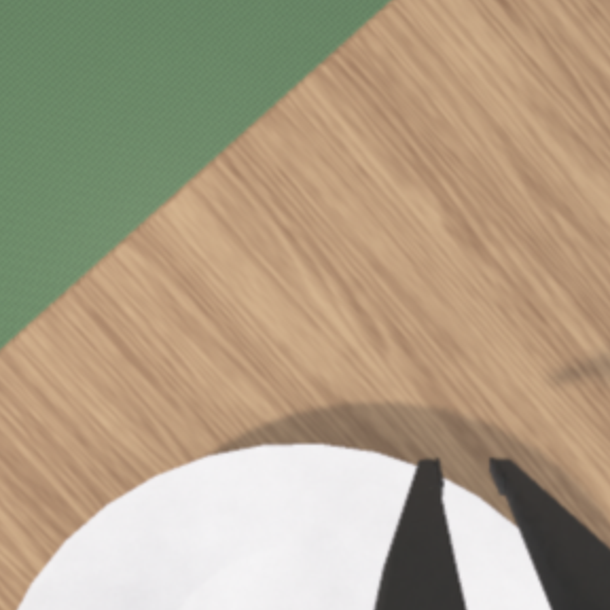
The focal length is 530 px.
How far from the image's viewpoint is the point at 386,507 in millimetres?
182

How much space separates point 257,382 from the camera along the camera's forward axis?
0.655 ft

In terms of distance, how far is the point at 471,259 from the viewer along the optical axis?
0.18 metres

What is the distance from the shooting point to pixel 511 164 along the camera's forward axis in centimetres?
17.4

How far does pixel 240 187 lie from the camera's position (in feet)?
0.63
